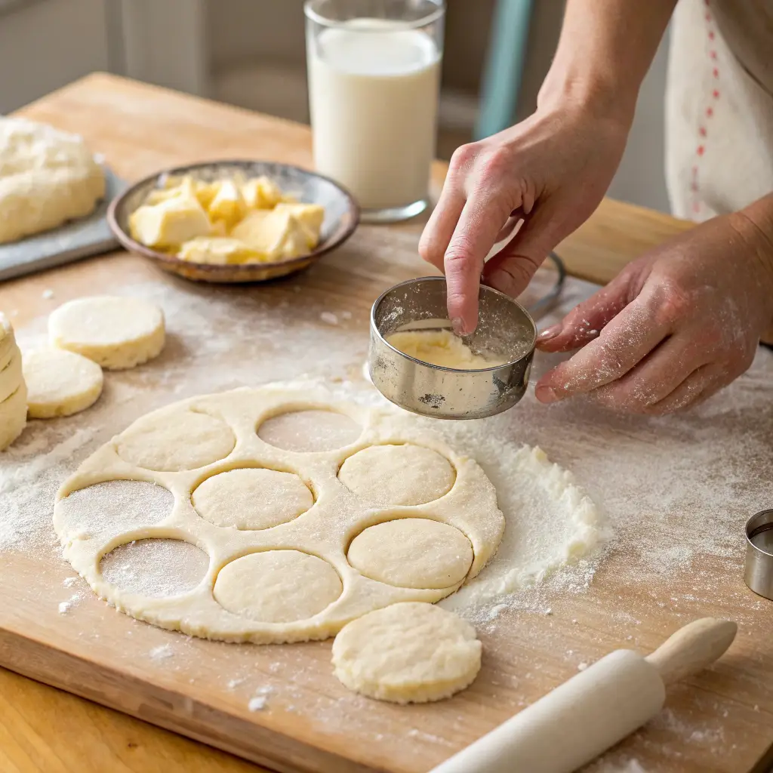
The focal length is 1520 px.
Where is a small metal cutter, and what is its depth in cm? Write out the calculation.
Position in the image: (450, 382)
Opposite edges: (371, 337), (530, 368)
Size in pixels = sqrt((530 - 371)^2 + (368 - 337)^2) = 162 px
Physical size: about 8.0 cm
Depth = focal length * physical size / size in pixels = 1520 * 8.0 / 162 = 75.1 cm
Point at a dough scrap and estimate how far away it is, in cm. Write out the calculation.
Position in the image: (249, 552)
Opposite edges: (54, 521), (500, 512)
Size in pixels = sqrt((500 - 54)^2 + (521 - 512)^2) = 446 px
Physical size: about 21.3 cm
Depth = focal length * physical size / size in pixels = 1520 * 21.3 / 446 = 72.6 cm
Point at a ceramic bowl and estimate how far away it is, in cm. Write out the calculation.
Position in the image: (219, 170)
Opposite edges: (109, 226), (358, 212)
Size in pixels = sqrt((358 - 109)^2 + (226 - 212)^2) = 249 px
Physical size: about 15.2 cm
Depth = focal length * physical size / size in pixels = 1520 * 15.2 / 249 = 92.8 cm
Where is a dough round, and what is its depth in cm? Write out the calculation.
Position in the image: (407, 654)
Opposite edges: (332, 654), (479, 652)
Size in pixels = sqrt((479 - 332)^2 + (654 - 652)^2) = 147 px
Physical size: about 6.4 cm
Depth = focal length * physical size / size in pixels = 1520 * 6.4 / 147 = 66.2 cm
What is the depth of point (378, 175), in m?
0.975
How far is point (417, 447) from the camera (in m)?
0.779
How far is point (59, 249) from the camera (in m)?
0.910
